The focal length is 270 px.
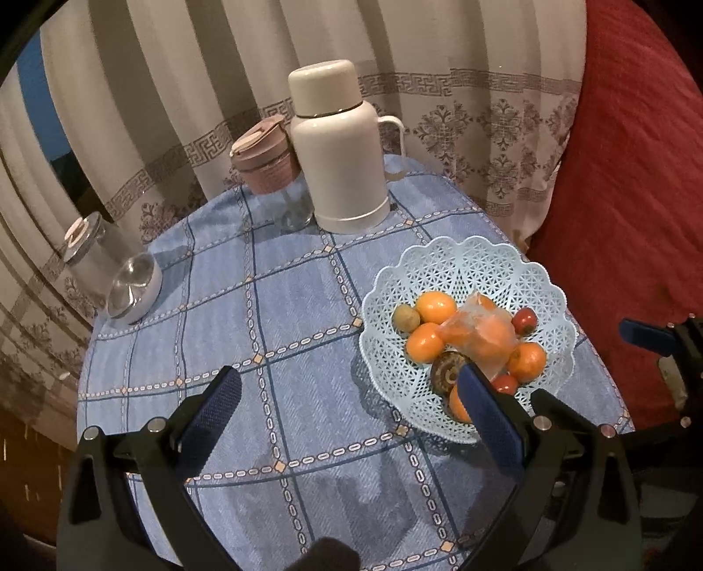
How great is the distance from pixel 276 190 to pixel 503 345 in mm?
338

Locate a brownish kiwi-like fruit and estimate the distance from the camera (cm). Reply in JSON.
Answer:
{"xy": [404, 316], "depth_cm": 26.3}

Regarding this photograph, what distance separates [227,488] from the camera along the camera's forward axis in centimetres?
21.0

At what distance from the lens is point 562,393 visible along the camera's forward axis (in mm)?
204

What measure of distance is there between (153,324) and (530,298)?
55.1 cm

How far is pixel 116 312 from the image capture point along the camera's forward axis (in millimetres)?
363

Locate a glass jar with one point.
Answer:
(94, 250)

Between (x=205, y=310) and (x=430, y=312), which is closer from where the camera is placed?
(x=430, y=312)

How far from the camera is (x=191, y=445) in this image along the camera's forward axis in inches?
2.66

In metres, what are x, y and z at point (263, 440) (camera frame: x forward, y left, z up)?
(0.243, 0.089, -0.159)

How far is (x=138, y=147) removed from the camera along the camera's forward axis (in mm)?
373

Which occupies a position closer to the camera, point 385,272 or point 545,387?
point 545,387

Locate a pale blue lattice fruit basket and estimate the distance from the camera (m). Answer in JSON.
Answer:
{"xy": [483, 263], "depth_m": 0.287}

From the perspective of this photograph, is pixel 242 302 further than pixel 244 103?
No

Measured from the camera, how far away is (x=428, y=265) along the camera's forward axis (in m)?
0.30

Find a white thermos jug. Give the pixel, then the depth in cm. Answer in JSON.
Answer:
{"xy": [343, 145], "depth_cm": 29.8}

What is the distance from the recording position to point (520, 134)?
52.1 centimetres

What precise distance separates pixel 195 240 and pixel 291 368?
350mm

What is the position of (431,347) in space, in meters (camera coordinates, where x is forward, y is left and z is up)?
(0.244, -0.078, -0.055)

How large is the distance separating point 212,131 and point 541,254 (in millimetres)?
1190

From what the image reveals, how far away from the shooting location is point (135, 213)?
1.419 feet

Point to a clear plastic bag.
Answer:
[481, 330]

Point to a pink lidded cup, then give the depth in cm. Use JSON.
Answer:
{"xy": [263, 156], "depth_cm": 30.7}
